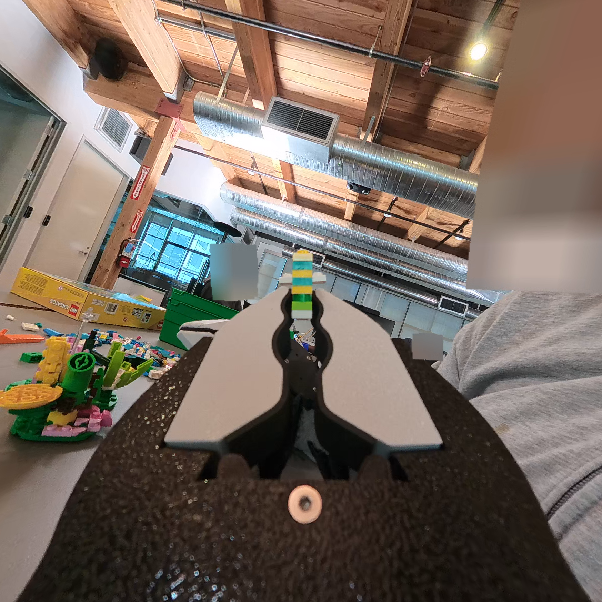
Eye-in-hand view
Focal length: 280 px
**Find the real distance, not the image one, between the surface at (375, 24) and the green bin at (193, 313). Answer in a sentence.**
The real-world distance between the surface at (375, 24) and the green bin at (193, 313) is approximately 299.4 cm.

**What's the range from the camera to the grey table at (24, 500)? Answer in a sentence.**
The scene depth at the grey table at (24, 500) is 13.6 cm.

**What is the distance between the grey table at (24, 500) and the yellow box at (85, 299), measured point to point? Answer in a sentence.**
Taking depth into account, the grey table at (24, 500) and the yellow box at (85, 299) are 53.0 cm apart.

